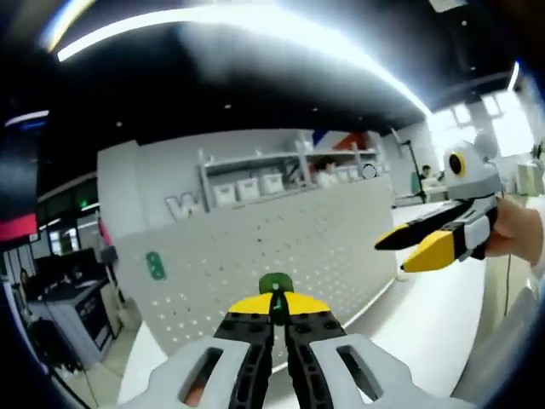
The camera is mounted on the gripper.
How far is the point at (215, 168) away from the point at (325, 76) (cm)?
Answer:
About 203.6 centimetres
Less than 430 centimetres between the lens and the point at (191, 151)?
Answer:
Yes
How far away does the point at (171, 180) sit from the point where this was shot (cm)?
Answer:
About 243.1 centimetres
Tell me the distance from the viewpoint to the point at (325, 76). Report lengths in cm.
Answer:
About 198.6 centimetres
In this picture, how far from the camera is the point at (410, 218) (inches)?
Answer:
About 44.9 inches
